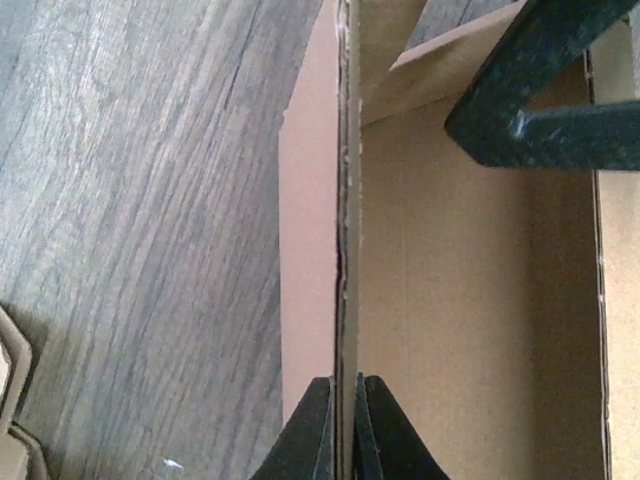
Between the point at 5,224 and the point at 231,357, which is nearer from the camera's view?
the point at 231,357

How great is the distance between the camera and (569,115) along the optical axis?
85 mm

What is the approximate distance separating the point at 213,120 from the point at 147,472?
192 millimetres

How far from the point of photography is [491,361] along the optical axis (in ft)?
0.540

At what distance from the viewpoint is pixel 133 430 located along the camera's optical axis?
0.257 metres

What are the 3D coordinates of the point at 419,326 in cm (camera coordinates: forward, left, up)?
(18.0, -3.9, -3.4)

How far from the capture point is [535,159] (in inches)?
3.63

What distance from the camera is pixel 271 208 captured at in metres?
0.236

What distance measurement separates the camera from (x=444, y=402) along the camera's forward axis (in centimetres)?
17.5

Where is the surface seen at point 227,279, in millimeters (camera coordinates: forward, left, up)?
(242, 47, -20)

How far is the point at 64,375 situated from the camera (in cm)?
27.5

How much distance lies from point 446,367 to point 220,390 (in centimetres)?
12.3

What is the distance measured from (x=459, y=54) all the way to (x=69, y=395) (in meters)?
0.272

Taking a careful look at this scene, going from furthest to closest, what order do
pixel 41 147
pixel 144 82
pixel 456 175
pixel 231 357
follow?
1. pixel 41 147
2. pixel 144 82
3. pixel 231 357
4. pixel 456 175

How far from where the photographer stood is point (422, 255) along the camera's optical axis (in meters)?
0.181

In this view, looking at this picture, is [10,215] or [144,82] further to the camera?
[10,215]

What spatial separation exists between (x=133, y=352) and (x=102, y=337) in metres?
0.023

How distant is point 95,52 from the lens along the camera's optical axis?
0.278 metres

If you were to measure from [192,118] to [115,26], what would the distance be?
8.1 cm

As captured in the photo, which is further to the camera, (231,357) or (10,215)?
(10,215)

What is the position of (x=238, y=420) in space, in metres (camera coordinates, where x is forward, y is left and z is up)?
(0.237, 0.041, -0.091)

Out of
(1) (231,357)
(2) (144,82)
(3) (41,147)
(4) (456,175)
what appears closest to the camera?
(4) (456,175)

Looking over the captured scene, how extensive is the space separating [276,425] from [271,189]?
0.117 m
